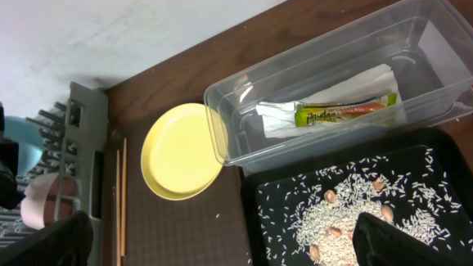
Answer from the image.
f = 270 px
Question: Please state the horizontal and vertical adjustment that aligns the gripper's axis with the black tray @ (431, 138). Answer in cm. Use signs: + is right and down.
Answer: (27.0, 6.9)

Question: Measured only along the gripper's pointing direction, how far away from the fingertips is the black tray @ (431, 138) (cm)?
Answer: 23.6

